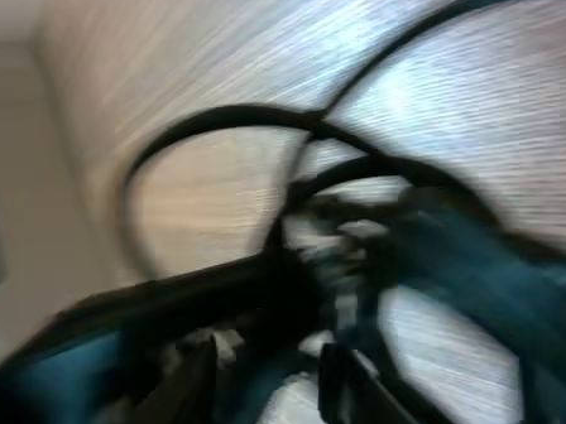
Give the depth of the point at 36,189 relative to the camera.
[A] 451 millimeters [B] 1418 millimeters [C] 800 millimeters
[C]
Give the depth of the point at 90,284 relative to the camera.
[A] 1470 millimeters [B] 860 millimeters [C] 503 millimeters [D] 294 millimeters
[B]
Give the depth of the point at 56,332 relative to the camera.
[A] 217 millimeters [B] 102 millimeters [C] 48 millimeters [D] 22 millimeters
[B]
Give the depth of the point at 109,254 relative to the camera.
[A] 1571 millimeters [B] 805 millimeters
[B]
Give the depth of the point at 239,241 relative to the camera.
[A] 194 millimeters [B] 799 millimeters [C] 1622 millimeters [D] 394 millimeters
[D]
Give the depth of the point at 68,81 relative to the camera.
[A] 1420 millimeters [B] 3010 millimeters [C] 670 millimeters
[C]
